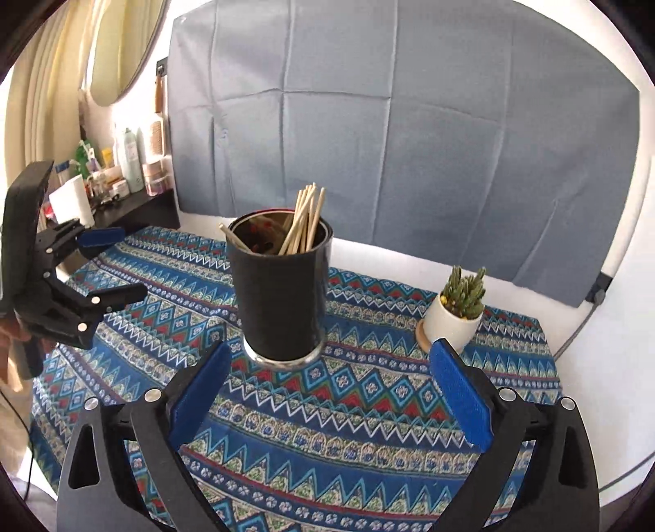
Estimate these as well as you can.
**How much farther into the scene does point (487, 236) lie than point (389, 377)? Tell me briefly.**
Relative to the camera, point (487, 236) is deeper than point (389, 377) by 12.9 cm.

**How much farther into the scene does point (423, 324) lie than the white pot at (457, 311)? Tell me briefly.**
Relative to the camera, point (423, 324) is deeper than the white pot at (457, 311) by 5.0 cm.

**How much farther into the scene does point (337, 133) lie than point (211, 438)? Tell me briefly.**
Relative to the camera, point (337, 133) is deeper than point (211, 438) by 20.8 cm.

